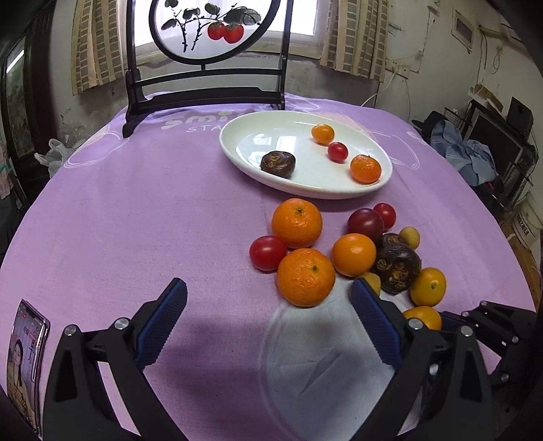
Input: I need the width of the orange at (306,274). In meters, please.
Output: 0.042 m
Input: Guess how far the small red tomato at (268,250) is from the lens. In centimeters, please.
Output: 16.0 cm
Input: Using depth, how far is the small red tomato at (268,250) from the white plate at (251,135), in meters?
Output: 0.232 m
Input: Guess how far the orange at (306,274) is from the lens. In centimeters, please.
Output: 13.8 cm
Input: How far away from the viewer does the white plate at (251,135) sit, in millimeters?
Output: 320 mm
